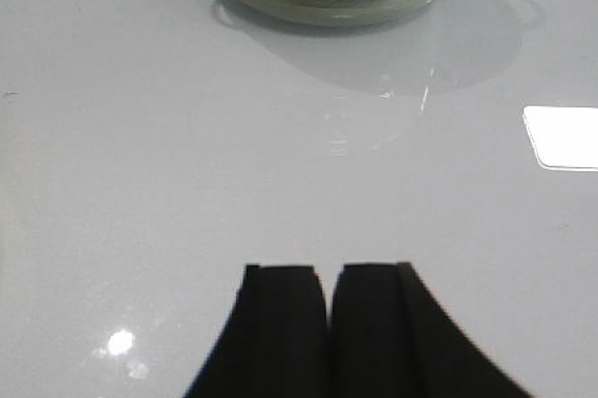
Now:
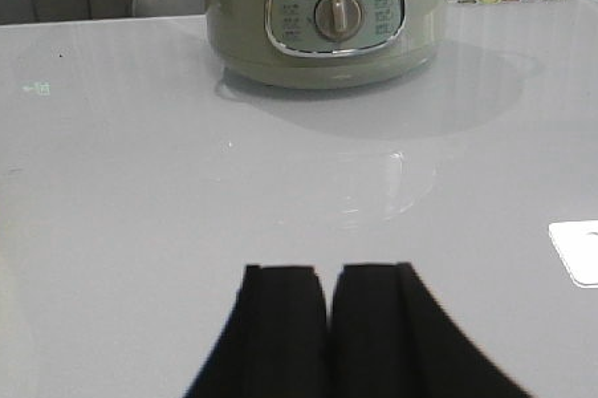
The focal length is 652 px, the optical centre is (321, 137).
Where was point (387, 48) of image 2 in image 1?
out of view
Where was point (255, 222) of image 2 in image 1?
[247, 181]
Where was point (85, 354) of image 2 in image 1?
[86, 314]
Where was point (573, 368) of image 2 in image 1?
[523, 367]
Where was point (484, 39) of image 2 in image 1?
out of view
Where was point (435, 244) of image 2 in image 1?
[415, 224]
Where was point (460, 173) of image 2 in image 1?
[448, 142]
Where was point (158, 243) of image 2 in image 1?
[154, 196]
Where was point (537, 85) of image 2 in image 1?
[535, 40]
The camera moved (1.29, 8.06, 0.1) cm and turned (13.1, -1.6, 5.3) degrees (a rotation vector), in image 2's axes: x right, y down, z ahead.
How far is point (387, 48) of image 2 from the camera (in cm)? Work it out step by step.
In image 1: out of view, so can't triangulate
Depth by eye ≈ 58.2 cm
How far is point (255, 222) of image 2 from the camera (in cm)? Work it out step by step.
In image 1: (247, 181)
Lens distortion: small
With the camera's turn undone = (247, 181) rotated by (-13.1, 1.6, -5.3) degrees = (274, 342)
Parallax in y = 342 - 222 = 120 px
Pixels from centre = 342 - 137 = 205 px
Depth = (focal length · move down - pixels from centre · move ahead) / parallax = (652 · 8.06 - 205 · 0.1) / 120 = (5255.12 - 20.5) / 120 = 5234.62 / 120 = 43.6 cm
